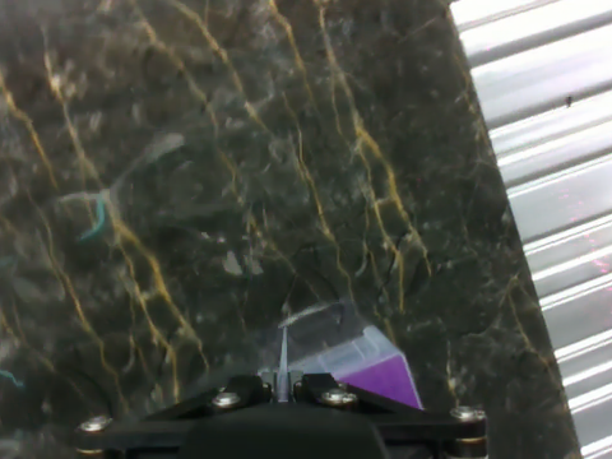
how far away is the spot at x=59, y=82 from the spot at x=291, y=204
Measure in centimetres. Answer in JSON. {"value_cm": 14.0}
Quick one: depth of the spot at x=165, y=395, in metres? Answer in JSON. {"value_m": 0.340}
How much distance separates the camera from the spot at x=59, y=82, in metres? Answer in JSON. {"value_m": 0.298}
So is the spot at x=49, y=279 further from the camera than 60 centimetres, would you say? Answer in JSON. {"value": false}
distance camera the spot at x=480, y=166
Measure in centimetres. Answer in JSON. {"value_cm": 35.1}
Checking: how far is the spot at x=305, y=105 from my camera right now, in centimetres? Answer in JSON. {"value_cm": 32.4}
